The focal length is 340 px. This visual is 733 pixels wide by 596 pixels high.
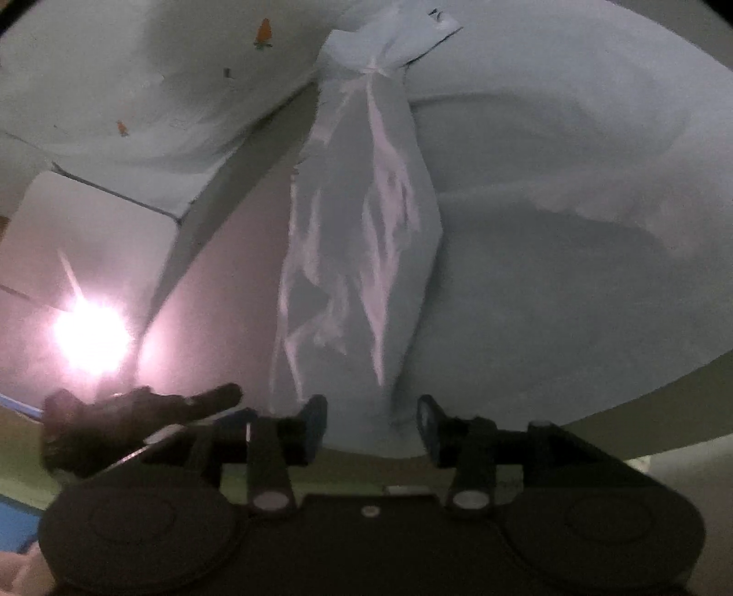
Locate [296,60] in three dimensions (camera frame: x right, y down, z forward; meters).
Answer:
(-0.142, -0.475, 0.483)

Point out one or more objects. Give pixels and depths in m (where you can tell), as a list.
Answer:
- pale blue sheet (571,230): 0.171 m
- pale blue garment (361,238)
- bright glare (89,337)

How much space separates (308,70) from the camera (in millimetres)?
508

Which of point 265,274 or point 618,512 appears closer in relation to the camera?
point 618,512

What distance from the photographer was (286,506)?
2.09 inches

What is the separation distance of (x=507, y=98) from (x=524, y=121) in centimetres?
3.9

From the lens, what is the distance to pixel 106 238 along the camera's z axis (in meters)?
0.730

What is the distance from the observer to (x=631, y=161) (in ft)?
0.498

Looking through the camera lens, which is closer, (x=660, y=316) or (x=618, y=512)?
(x=618, y=512)

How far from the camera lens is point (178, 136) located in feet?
2.031

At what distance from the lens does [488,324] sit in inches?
7.47

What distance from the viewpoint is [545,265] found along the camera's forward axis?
17.7 cm

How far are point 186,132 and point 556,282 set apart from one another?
80.7 centimetres

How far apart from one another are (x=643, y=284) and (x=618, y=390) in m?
0.057

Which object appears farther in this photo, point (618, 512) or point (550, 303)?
point (550, 303)

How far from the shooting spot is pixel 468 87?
0.270m

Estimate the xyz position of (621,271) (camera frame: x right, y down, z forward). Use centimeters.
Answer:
(13.2, -2.5, 14.5)

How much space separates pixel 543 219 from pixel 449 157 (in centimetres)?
11.1
